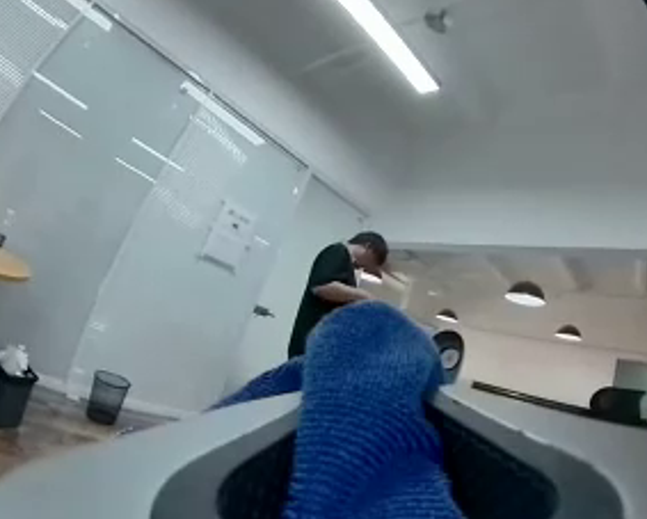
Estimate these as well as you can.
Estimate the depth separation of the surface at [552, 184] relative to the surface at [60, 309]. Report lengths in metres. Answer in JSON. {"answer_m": 0.46}
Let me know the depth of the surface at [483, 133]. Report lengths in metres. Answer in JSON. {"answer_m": 3.22}
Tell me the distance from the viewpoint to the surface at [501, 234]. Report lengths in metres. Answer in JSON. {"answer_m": 2.71}
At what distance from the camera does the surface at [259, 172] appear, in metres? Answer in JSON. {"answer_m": 2.89}
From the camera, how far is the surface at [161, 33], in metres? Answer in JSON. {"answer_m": 2.19}
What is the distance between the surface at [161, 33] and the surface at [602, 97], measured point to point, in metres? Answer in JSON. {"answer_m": 3.79}
